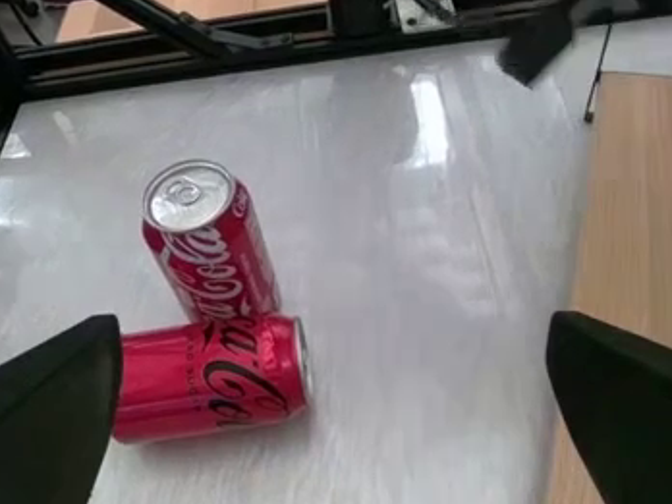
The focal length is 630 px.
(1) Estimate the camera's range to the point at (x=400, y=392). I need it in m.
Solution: About 0.397 m.
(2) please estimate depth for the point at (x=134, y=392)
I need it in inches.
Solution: About 13.8 in.
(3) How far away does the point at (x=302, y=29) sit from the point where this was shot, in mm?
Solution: About 621 mm.
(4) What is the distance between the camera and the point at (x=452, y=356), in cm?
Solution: About 40.8 cm.
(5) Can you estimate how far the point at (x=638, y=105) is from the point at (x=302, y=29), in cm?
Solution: About 31.5 cm.
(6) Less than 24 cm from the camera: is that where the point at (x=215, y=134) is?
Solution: Nope.
